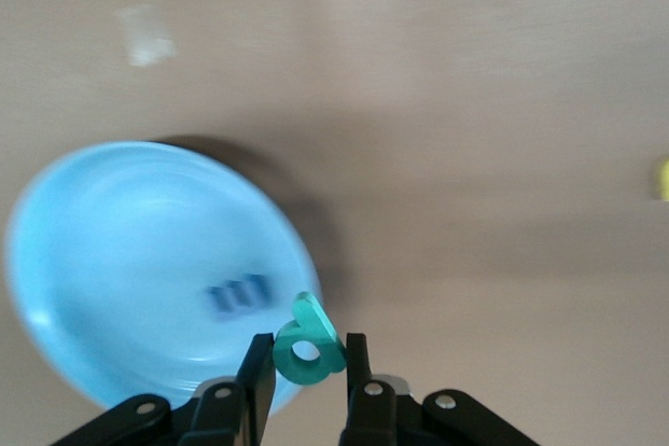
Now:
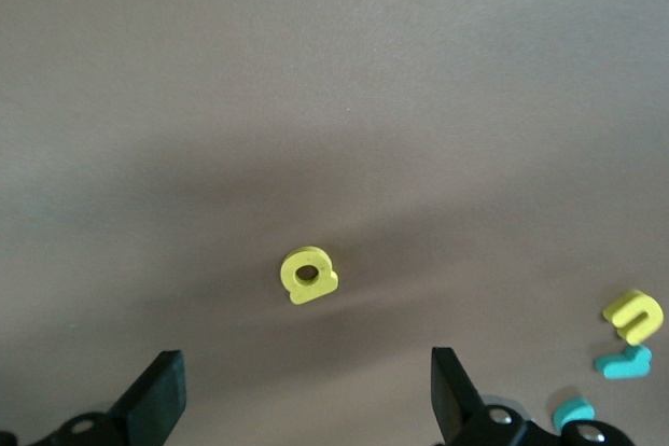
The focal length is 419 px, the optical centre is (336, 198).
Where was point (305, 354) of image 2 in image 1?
[649, 253]
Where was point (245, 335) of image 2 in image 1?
[600, 222]
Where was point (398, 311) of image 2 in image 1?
out of view
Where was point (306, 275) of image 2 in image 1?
out of view
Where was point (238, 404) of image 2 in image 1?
[566, 285]
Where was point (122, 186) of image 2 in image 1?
[546, 59]
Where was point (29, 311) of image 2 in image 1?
[418, 160]
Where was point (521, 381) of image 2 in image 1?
out of view
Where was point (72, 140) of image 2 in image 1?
[518, 7]
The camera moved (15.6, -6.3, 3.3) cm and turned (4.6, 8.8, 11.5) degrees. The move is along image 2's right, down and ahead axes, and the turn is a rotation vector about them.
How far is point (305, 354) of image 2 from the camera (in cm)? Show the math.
In image 1: (649, 253)
Lens distortion: small
With the camera's turn undone = (649, 253) rotated by (-4.6, -8.8, -11.5) degrees = (568, 228)
Parallax in x = 568 - 305 = 263 px
Pixels from centre = 568 - 336 = 232 px
Depth = (focal length · move right - pixels from centre · move ahead) / parallax = (419 · 15.6 - 232 · 3.3) / 263 = (6536.4 - 765.6) / 263 = 5770.8 / 263 = 21.9 cm
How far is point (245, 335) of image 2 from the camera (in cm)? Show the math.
In image 1: (600, 222)
Lens distortion: small
With the camera's turn undone = (600, 222) rotated by (-4.6, -8.8, -11.5) degrees = (521, 209)
Parallax in x = 521 - 245 = 276 px
Pixels from centre = 521 - 336 = 185 px
Depth = (focal length · move right - pixels from centre · move ahead) / parallax = (419 · 15.6 - 185 · 3.3) / 276 = (6536.4 - 610.5) / 276 = 5925.9 / 276 = 21.5 cm
